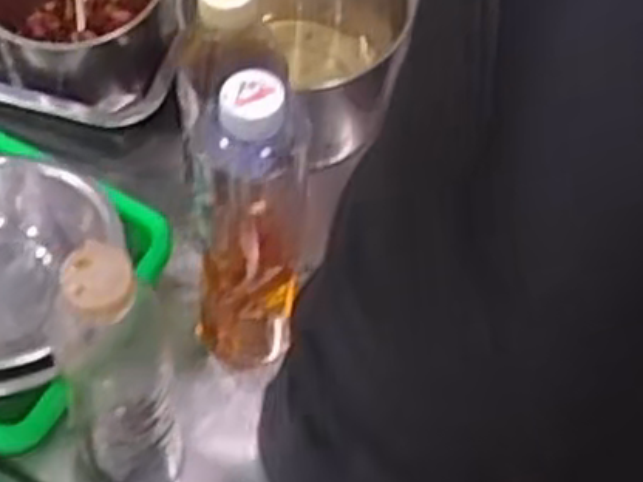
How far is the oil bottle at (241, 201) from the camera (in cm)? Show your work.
Edge pixels: (249, 68), (249, 369)
Physical size: about 16.9 cm
Size in pixels = 369 - 68 = 301 px
Focal length: about 1140 px
Depth = focal length * physical size / size in pixels = 1140 * 16.9 / 301 = 64.0 cm
